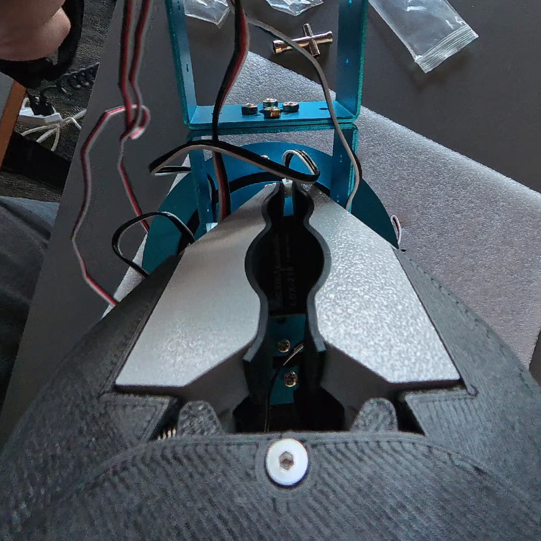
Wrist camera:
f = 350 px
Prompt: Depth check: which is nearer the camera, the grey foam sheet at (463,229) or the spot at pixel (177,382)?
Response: The spot at pixel (177,382), by the look of it.

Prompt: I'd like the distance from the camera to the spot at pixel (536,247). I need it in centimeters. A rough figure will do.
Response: 25 centimeters.

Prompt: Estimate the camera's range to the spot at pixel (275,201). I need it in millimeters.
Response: I'd estimate 123 millimeters.

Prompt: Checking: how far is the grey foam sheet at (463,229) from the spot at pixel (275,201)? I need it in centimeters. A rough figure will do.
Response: 19 centimeters

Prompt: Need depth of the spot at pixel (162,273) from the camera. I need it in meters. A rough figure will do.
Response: It's about 0.09 meters away.

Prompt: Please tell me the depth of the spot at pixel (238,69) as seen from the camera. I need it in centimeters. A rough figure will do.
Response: The depth is 10 centimeters.

